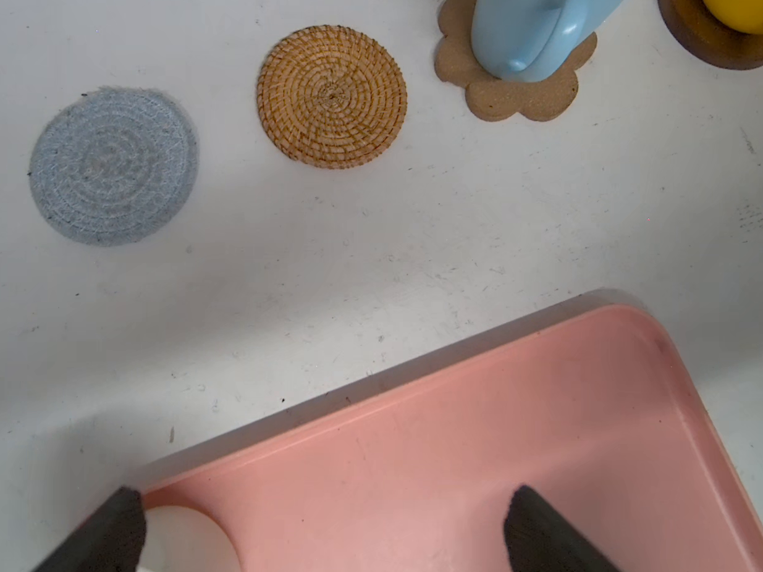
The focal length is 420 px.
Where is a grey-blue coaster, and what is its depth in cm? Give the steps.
Pixel: (111, 175)
Edge pixels: (43, 214), (186, 119)
Apparent size = sqrt((186 - 43)^2 + (214 - 119)^2) = 172 px
True size ≈ 10.8 cm
Distance = focal length * true size / apparent size = 420 * 10.8 / 172 = 26.4 cm
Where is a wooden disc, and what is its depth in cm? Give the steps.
Pixel: (330, 80)
Edge pixels: (257, 97), (406, 97)
Apparent size = 406 - 257 = 149 px
True size ≈ 10.7 cm
Distance = focal length * true size / apparent size = 420 * 10.7 / 149 = 30.2 cm
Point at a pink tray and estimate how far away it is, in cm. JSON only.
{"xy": [358, 510], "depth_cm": 24.1}
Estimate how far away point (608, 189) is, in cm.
29.9
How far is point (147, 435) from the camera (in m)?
0.247
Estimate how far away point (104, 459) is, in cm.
24.3
